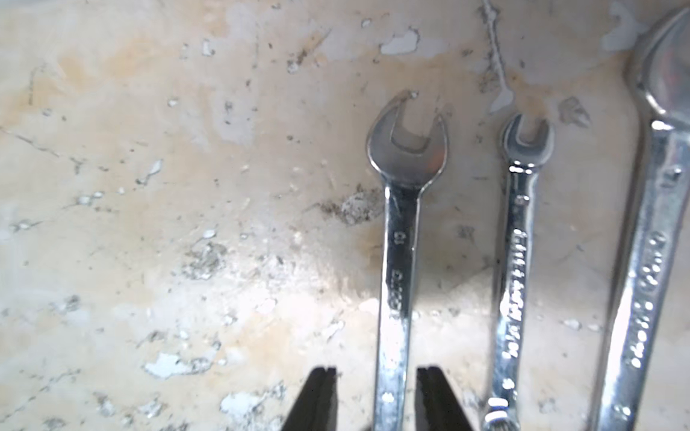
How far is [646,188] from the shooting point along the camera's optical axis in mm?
111

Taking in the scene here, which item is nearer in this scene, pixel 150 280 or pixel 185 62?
pixel 185 62

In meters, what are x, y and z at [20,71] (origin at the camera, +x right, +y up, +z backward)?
(-0.099, 0.041, -0.121)

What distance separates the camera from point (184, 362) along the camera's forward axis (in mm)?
147

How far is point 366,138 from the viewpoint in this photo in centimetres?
11.7

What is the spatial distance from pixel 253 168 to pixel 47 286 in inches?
3.34

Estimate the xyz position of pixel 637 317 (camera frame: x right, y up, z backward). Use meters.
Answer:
(0.086, -0.027, -0.122)

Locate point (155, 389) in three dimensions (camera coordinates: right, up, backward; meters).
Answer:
(-0.067, -0.056, -0.151)

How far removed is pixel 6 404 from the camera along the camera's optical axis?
161 mm

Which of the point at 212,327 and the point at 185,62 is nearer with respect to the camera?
the point at 185,62

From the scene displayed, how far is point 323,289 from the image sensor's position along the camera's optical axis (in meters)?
0.133

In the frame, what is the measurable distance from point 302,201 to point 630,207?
9.5cm

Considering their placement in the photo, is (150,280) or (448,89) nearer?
(448,89)

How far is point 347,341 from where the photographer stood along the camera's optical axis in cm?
13.8

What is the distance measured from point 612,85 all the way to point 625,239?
0.042 meters

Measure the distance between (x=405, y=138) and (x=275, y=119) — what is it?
0.038 metres

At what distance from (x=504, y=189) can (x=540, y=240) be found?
0.018 meters

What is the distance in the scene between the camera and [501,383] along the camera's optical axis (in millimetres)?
134

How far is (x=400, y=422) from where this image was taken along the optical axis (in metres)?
0.141

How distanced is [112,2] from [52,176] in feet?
0.184

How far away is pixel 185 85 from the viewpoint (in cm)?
11.7
